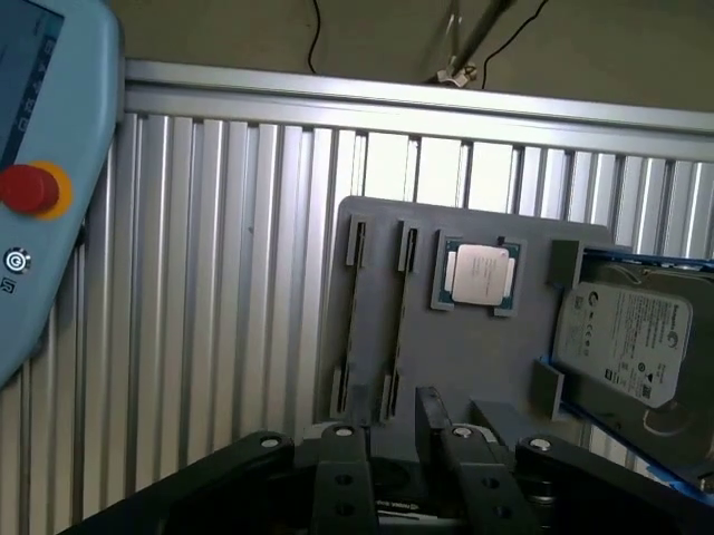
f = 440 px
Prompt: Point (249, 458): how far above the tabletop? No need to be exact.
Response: 24 cm

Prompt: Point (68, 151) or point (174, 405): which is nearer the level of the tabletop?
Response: point (174, 405)

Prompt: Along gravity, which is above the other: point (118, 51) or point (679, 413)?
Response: point (679, 413)

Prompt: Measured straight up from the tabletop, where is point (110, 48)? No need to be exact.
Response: 4 cm

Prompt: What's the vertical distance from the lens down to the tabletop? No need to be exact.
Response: 33 cm

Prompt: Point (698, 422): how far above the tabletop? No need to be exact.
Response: 15 cm

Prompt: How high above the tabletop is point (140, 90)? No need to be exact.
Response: 0 cm

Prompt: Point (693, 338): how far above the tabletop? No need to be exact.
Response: 14 cm

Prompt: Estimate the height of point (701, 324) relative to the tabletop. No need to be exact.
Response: 14 cm

